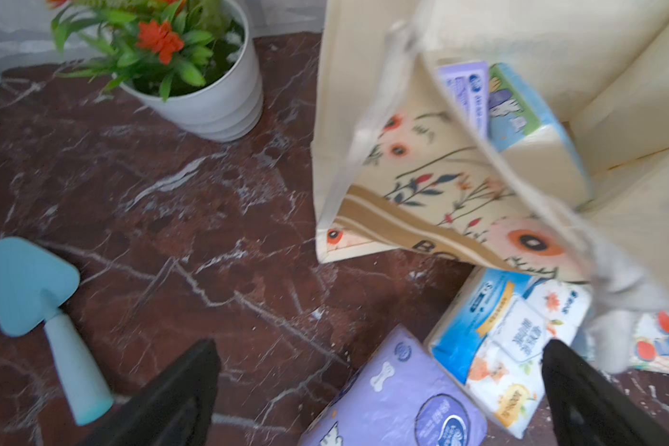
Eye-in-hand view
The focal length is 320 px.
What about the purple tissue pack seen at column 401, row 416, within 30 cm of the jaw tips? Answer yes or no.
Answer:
Yes
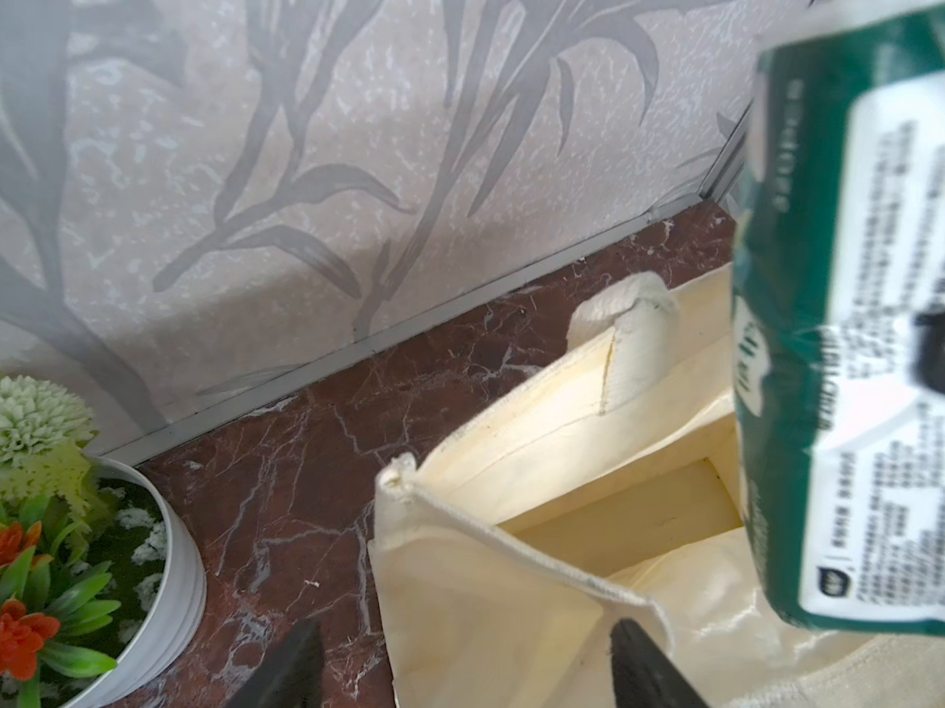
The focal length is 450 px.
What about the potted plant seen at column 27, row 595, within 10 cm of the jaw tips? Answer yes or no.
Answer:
No
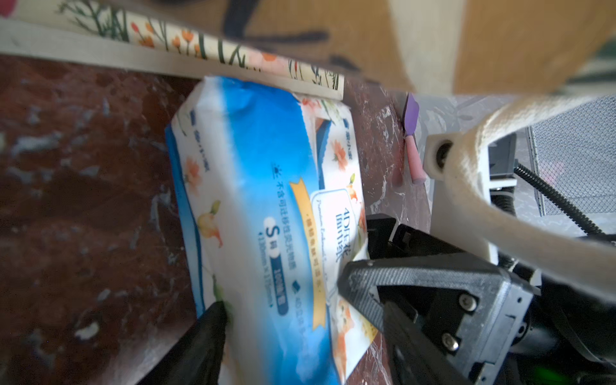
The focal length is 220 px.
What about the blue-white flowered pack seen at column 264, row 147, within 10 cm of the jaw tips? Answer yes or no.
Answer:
Yes
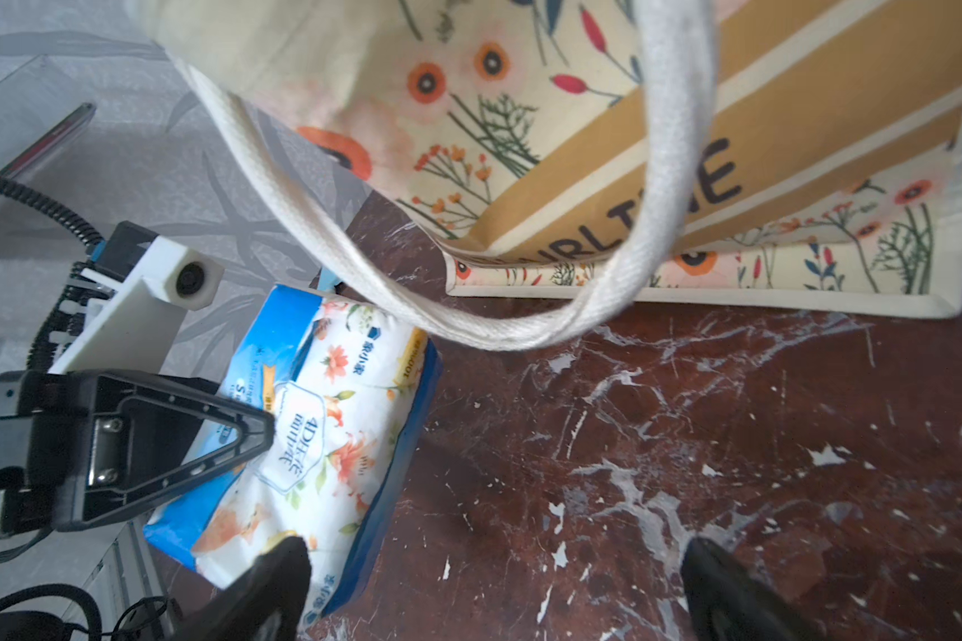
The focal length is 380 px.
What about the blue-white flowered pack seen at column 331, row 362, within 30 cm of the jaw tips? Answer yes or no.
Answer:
Yes
